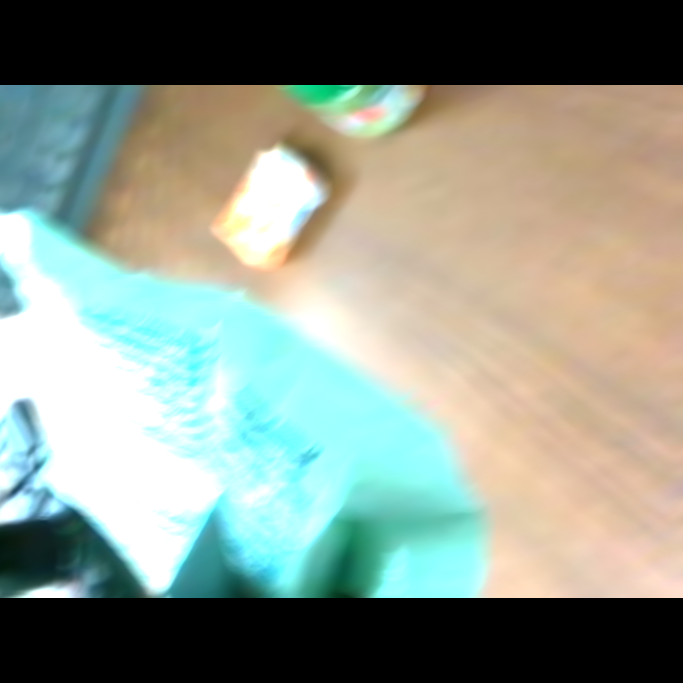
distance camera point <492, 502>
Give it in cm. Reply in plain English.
The depth of point <492, 502> is 34.0 centimeters.
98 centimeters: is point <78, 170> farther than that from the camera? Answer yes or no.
no
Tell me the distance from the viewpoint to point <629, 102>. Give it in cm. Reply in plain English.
In camera coordinates, point <629, 102> has a depth of 32.1 centimeters.
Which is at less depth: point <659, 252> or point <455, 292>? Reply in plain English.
Looking at point <659, 252> and point <455, 292>, the camera sits closer to point <659, 252>.
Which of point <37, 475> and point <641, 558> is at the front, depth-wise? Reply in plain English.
Between point <641, 558> and point <37, 475>, the nearer to the camera turns out to be point <641, 558>.
